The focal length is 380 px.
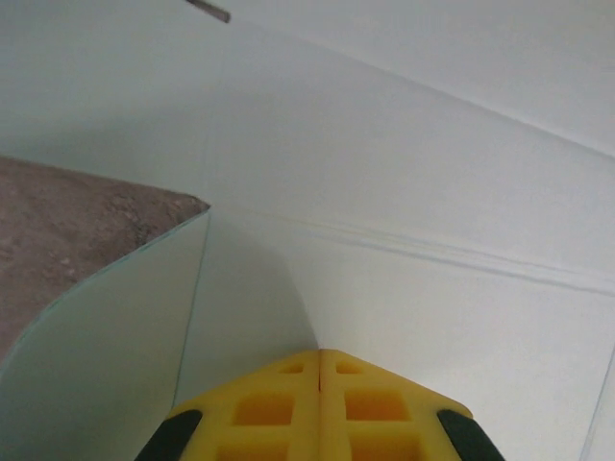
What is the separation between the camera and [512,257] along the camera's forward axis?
0.11 metres

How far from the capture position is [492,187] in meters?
0.10

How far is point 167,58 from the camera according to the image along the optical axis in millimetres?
77

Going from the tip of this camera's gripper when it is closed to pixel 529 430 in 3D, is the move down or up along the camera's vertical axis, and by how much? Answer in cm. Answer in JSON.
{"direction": "down", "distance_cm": 3.2}

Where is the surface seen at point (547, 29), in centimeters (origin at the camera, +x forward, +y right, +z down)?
(10.3, 6.5, -5.6)

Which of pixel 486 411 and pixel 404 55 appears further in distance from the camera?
pixel 486 411

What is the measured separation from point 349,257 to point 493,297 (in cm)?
4.9

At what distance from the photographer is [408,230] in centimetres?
9.9

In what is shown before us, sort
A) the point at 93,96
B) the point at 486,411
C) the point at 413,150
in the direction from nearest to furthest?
1. the point at 93,96
2. the point at 413,150
3. the point at 486,411

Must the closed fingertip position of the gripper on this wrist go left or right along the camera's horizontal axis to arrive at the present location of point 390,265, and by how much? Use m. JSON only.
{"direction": "right", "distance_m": 0.019}

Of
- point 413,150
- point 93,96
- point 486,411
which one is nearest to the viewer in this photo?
point 93,96

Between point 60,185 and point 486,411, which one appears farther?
point 486,411

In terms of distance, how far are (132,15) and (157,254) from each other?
0.05 meters

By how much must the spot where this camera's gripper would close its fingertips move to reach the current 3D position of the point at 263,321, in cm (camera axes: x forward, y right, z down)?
(-0.2, -1.3, -1.3)

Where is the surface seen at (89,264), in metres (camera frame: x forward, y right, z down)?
(0.078, -0.046, 0.007)

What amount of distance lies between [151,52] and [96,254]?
4.3cm

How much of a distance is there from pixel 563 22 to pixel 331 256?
9.3 centimetres

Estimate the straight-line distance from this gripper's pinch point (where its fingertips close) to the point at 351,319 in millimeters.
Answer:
16

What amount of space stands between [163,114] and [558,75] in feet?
0.35

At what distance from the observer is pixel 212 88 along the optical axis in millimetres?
80

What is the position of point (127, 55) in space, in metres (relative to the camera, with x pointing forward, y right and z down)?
(0.074, -0.037, -0.035)

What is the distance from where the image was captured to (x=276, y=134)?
3.36 inches

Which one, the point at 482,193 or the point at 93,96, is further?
the point at 482,193

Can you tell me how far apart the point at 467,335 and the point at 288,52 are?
0.09 meters

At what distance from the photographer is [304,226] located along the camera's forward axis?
9.0 centimetres

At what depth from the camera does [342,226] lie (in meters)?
0.09

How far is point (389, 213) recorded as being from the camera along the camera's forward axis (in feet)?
0.32
